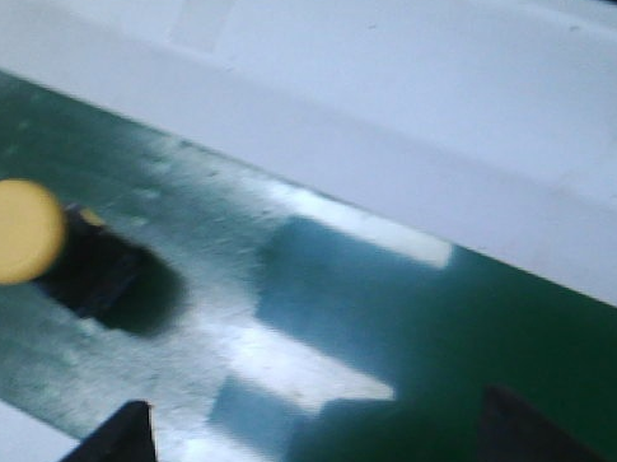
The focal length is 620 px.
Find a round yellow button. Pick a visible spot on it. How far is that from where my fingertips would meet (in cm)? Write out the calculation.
Where the fingertips would meet: pixel (326, 443), depth ≈ 11.7 cm
Round yellow button: pixel (10, 225), depth ≈ 22.1 cm
Forward = object depth - fingertip depth = 22.1 - 11.7 = 10.4 cm
Right of the fingertips ≈ -10.8 cm
Down from the fingertips ≈ -4.8 cm
Straight-line distance = sqrt(forward^2 + right^2 + down^2) = sqrt(10.4^2 + (-10.8)^2 + (-4.8)^2) = 15.7 cm
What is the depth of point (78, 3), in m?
0.407
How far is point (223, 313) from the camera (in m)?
0.275
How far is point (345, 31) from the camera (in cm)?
38.3
